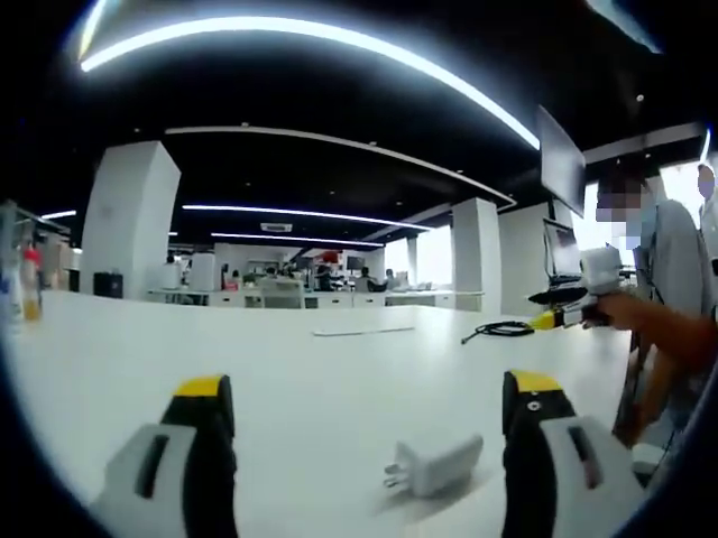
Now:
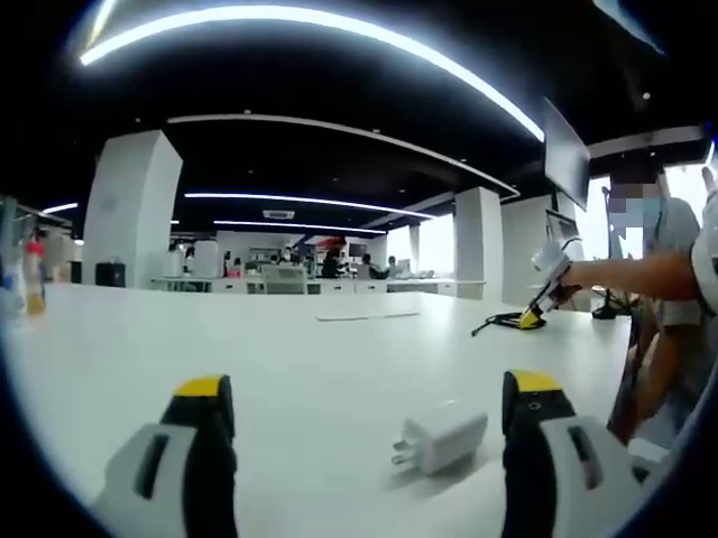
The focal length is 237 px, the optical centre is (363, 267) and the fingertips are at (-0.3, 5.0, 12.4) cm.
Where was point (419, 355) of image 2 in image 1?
[415, 371]
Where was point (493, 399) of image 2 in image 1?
[489, 417]
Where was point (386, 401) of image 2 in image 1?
[380, 420]
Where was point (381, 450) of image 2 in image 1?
[374, 470]
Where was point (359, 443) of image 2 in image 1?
[351, 463]
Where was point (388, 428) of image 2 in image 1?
[382, 448]
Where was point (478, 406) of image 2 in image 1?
[473, 426]
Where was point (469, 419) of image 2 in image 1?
[463, 444]
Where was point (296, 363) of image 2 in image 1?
[290, 379]
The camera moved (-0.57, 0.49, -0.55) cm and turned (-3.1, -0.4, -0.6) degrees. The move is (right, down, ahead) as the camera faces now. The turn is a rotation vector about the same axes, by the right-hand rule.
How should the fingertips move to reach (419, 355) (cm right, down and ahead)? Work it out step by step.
In image 1: (415, 371)
Lens distortion: small
Corrected for the turn = (415, 371) rotated by (3.1, 0.4, 0.6) degrees = (415, 357)
Disparity in x = 415 - 419 = -4 px, too small to triangulate
Depth ~ 33.3 cm
Right of the camera ~ 8.4 cm
Down from the camera ~ 13.3 cm
Offset = (right, down, depth) - fingertips = (8.4, 13.3, 33.3) - (-0.3, 5.0, 12.4) = (8.7, 8.3, 20.9) cm
Between the fingers? no
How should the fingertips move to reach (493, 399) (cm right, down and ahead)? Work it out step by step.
In image 1: (489, 417)
Lens distortion: too large to triangulate
Depth ~ 18.2 cm
Right of the camera ~ 12.9 cm
Down from the camera ~ 13.1 cm
Offset = (right, down, depth) - fingertips = (12.9, 13.1, 18.2) - (-0.3, 5.0, 12.4) = (13.2, 8.1, 5.8) cm
Between the fingers? no
